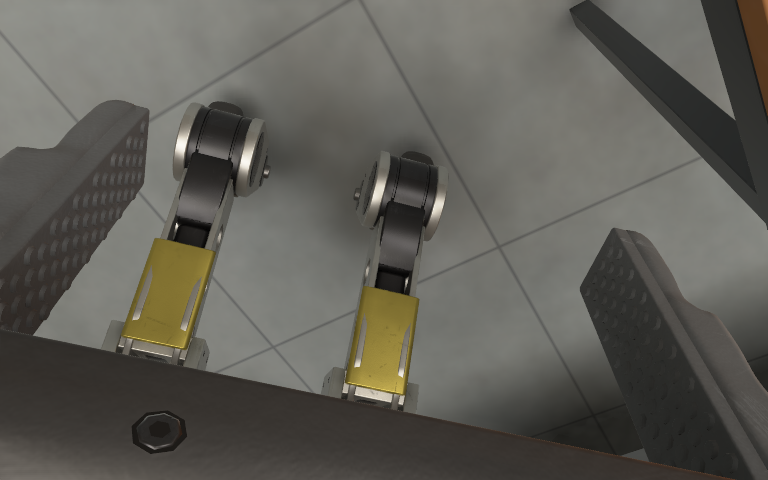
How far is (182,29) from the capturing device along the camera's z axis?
1.142m

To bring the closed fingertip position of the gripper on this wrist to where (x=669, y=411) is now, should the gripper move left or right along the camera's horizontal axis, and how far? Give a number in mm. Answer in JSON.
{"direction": "right", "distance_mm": 53}

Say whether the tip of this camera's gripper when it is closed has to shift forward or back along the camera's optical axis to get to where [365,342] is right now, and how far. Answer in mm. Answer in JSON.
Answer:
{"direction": "forward", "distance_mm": 549}

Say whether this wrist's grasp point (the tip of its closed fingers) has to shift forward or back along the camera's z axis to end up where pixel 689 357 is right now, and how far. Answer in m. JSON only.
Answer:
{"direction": "back", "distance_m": 0.037}

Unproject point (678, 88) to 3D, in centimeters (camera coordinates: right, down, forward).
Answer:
(33.6, -17.3, 72.3)

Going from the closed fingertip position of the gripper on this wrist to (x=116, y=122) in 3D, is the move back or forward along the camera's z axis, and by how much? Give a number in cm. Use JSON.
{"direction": "back", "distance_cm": 2.2}

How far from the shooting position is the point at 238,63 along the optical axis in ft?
3.851

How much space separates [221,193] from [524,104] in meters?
0.688

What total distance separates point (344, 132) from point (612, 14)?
53.1cm

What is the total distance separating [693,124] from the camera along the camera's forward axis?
25.75 inches

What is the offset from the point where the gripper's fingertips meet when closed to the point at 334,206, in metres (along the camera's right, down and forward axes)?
(-0.104, -0.062, 1.180)

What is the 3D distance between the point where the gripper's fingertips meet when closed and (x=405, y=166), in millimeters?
640

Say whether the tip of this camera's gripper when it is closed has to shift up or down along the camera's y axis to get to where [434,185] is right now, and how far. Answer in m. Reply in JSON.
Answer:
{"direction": "up", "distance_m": 0.059}

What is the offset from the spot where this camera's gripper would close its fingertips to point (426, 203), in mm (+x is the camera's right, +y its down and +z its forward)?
(53, -36, 624)

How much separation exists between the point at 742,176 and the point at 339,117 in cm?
80.2

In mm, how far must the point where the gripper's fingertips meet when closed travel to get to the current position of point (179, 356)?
566

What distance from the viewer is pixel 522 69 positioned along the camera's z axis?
1.171m

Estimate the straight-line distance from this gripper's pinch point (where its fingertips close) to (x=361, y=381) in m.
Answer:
0.556

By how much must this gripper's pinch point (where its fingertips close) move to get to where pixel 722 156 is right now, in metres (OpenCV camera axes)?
(0.317, -0.070, 0.439)

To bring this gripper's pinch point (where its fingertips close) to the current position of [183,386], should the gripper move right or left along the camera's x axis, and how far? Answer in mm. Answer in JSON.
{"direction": "left", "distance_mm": 19}
